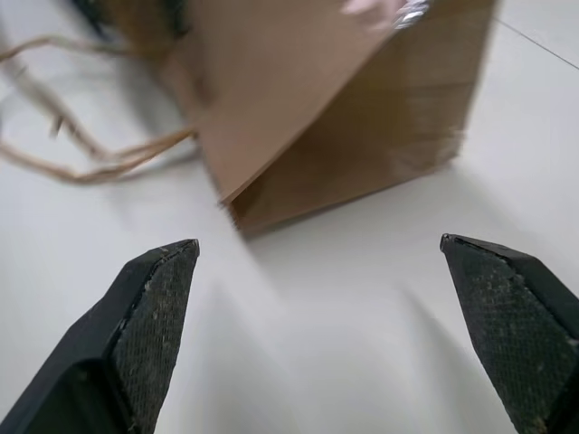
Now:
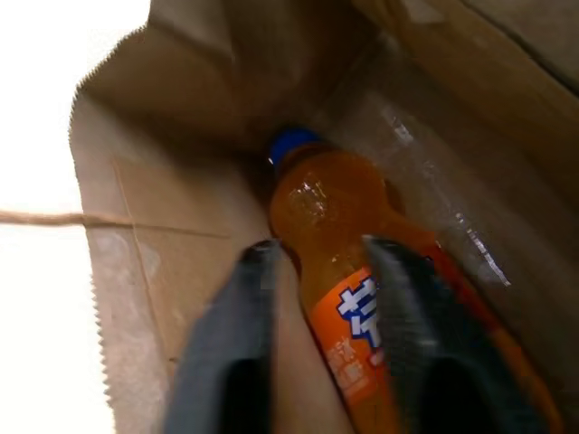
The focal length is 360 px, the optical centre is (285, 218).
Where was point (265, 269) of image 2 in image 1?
out of view
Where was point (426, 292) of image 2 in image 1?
on the gripper
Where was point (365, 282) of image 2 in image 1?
out of view
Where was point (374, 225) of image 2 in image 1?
out of view
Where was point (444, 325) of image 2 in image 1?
on the gripper
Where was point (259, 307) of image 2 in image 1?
out of view
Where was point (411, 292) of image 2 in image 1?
on the gripper
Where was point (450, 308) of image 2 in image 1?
on the gripper
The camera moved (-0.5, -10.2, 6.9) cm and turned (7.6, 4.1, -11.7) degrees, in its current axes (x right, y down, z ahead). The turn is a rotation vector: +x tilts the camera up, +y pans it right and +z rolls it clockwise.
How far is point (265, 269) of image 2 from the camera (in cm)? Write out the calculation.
Match in image 1: out of view, so can't triangulate
Depth by eye ~ 8.0 cm
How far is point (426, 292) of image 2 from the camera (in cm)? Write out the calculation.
Match in image 1: it moves with the camera, so can't triangulate
Depth by eye ~ 7.2 cm
